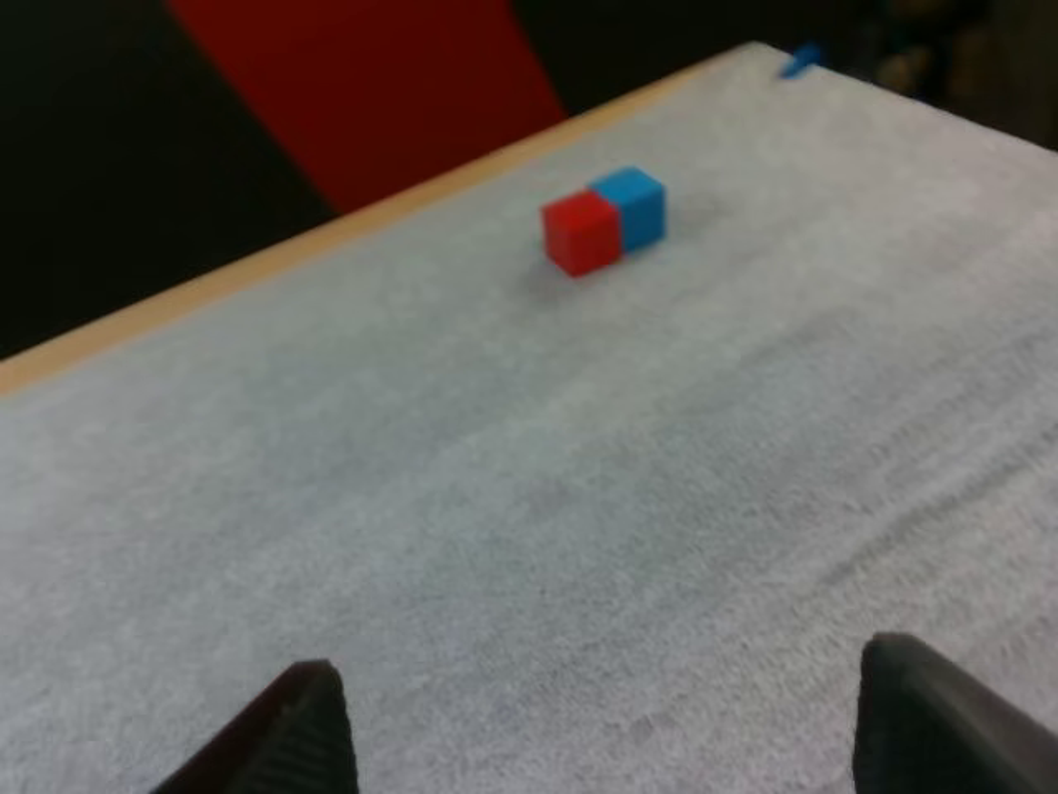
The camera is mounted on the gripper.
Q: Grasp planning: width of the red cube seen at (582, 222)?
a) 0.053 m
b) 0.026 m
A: a) 0.053 m
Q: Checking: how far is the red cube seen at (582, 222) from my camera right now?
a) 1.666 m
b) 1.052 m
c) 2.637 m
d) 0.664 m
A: d) 0.664 m
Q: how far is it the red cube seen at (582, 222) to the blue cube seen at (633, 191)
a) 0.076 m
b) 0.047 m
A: b) 0.047 m
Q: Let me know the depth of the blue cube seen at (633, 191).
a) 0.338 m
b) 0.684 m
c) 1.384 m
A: b) 0.684 m
